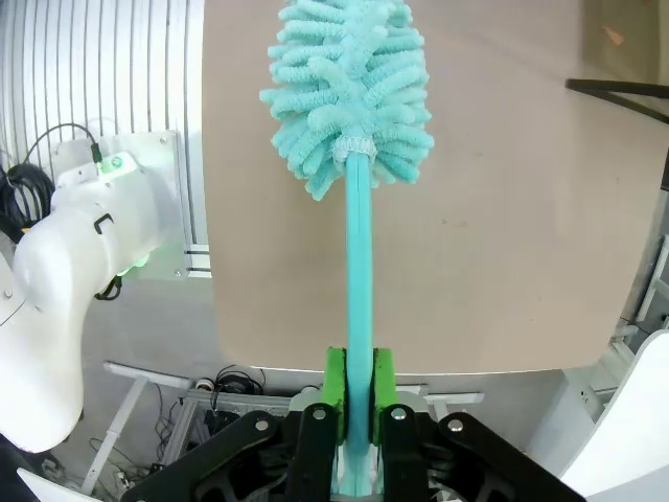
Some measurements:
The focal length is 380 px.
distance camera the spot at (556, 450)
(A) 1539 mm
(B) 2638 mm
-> (A) 1539 mm
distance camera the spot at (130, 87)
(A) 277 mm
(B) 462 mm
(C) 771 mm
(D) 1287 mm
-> (B) 462 mm
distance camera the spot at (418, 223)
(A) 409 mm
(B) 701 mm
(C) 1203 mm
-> (A) 409 mm
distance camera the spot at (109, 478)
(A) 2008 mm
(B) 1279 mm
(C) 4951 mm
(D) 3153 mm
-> (A) 2008 mm
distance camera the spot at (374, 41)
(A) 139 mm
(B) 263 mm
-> (A) 139 mm
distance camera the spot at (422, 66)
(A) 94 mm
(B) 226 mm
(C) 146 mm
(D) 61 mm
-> (C) 146 mm
